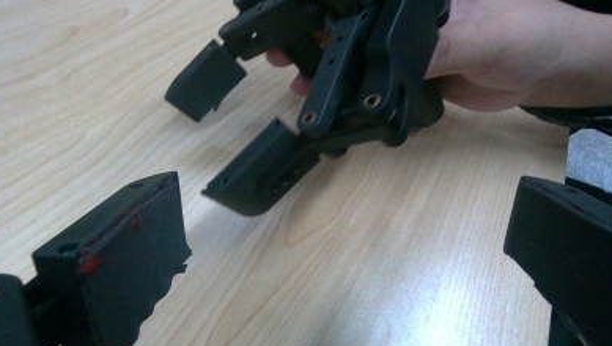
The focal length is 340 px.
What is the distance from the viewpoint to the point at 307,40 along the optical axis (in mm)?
176

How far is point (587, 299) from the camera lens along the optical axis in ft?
0.220

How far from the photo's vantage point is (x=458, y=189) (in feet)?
0.674

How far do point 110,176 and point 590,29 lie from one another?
0.252 meters

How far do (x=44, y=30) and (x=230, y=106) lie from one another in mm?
151

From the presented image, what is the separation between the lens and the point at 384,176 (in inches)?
8.00

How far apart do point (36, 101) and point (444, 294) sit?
249mm

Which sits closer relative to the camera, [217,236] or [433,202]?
[217,236]

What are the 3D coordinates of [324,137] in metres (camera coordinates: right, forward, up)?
(0.007, 0.116, 0.012)

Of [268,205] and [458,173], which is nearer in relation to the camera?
[268,205]

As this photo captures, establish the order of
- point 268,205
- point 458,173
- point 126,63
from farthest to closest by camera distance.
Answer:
point 126,63
point 458,173
point 268,205

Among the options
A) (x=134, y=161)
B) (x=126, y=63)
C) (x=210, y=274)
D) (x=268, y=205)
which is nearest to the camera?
(x=268, y=205)

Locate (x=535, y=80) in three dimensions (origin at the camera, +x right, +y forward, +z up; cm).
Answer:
(11.7, 17.0, 4.7)

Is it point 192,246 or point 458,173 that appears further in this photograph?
point 458,173

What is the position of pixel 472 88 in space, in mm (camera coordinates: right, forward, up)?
(90, 183, 46)

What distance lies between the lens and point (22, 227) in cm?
15.4

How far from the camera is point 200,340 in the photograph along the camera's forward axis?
0.135 metres

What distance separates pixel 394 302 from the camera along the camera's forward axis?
15.5cm

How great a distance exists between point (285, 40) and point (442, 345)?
0.530 ft

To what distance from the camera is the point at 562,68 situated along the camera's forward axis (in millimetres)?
168

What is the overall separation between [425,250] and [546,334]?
65mm

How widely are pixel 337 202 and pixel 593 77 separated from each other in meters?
0.150

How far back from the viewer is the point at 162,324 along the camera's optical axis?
13.6cm
